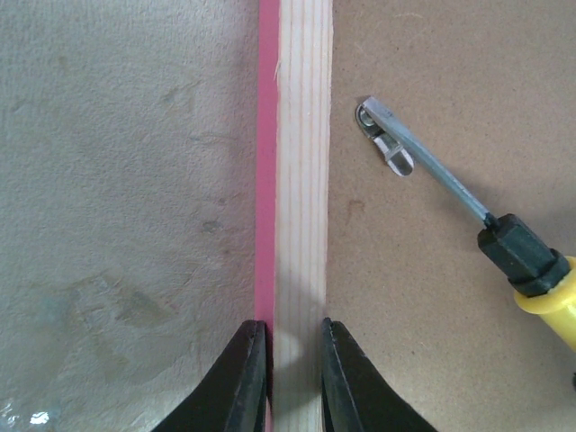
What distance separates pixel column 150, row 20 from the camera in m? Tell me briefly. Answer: Around 0.090 m.
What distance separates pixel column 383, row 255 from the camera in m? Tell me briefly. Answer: Around 0.104 m.
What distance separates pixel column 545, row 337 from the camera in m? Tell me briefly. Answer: Around 0.138 m.
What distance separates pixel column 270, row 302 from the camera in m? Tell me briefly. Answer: Around 0.089 m.
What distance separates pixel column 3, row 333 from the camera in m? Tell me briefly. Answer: Around 0.084 m.
